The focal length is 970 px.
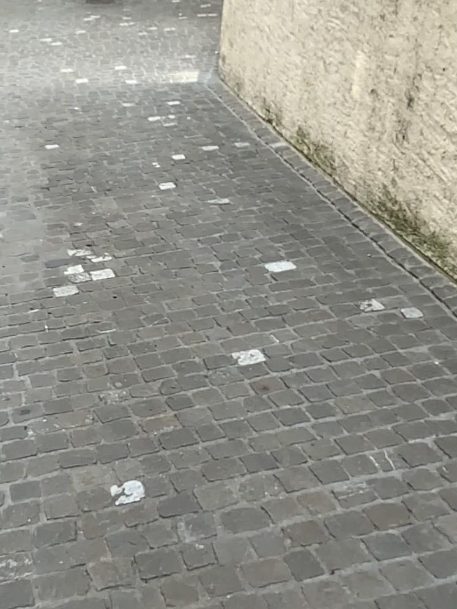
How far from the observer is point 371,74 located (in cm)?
444

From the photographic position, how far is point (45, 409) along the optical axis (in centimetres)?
303

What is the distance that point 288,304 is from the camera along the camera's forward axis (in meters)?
3.70

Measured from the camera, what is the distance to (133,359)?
332 cm

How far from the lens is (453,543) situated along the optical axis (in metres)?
2.36

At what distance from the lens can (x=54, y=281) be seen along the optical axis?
3.99 m

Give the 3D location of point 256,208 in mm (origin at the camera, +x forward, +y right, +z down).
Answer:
(4695, 136, -466)

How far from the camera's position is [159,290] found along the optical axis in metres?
3.86

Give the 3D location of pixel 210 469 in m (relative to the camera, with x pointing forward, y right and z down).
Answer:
(2.70, -0.05, 0.45)

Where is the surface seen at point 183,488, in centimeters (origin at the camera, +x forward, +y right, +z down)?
(262, -12, 49)

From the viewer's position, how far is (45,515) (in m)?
2.52

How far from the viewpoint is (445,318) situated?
353 centimetres

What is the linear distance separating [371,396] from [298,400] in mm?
228
